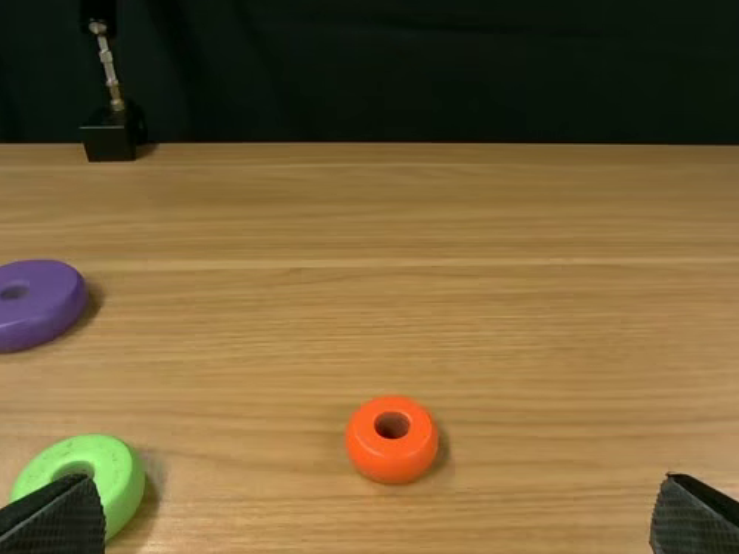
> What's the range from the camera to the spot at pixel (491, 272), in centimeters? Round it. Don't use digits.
forty-one centimetres
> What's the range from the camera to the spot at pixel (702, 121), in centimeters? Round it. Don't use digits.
sixty-nine centimetres
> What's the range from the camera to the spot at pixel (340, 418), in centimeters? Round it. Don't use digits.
thirty centimetres
